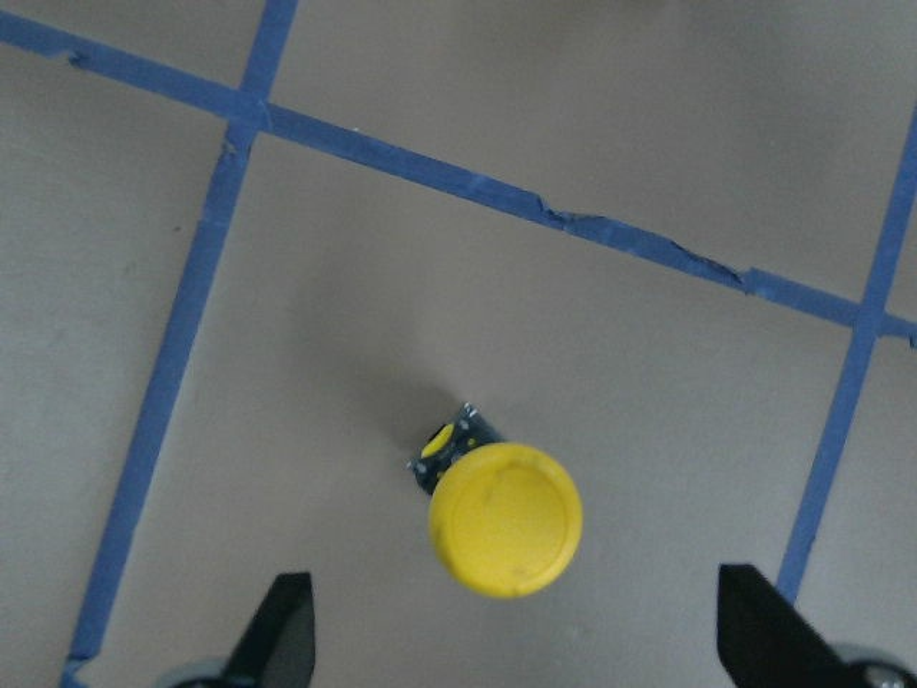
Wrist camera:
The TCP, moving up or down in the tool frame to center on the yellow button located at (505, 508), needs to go 1.6 cm up.
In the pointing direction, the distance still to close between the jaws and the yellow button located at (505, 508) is 0.9 cm.
